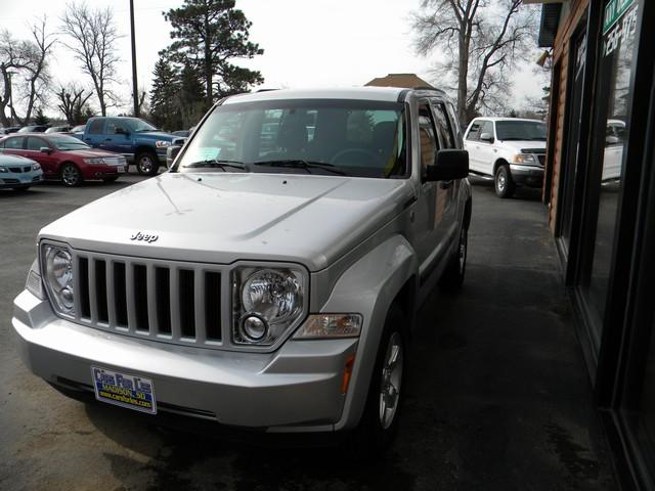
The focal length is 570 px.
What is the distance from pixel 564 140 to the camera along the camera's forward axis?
332 inches

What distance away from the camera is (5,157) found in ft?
46.3

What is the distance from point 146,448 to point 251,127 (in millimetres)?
2248

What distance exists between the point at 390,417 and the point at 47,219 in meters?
9.42

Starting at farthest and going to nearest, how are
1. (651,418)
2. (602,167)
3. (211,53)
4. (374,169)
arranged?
(211,53) > (602,167) > (374,169) > (651,418)

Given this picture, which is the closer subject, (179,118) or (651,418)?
(651,418)

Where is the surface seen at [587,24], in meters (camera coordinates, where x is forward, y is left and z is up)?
(5.84, -2.65, 2.26)

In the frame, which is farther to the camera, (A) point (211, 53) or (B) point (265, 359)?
(A) point (211, 53)

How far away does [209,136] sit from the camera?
14.0 feet

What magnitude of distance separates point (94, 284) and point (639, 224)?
2.85 m

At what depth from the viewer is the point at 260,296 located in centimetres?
242

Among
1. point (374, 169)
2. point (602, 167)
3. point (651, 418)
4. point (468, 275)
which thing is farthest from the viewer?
point (468, 275)

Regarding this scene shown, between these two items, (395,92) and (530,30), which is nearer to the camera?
(395,92)

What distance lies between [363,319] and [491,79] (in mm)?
39535

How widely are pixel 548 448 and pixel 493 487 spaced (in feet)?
1.74

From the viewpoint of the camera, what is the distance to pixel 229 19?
4231 centimetres

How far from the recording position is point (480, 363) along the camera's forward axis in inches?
166

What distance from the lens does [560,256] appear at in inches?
292

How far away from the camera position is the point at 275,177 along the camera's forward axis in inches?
143

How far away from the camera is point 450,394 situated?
3721 millimetres

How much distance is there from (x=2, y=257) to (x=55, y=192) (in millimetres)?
7424

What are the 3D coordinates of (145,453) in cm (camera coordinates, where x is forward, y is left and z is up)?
(302, 96, -110)

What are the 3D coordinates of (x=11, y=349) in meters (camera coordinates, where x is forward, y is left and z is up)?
(4.39, 2.42, -0.80)
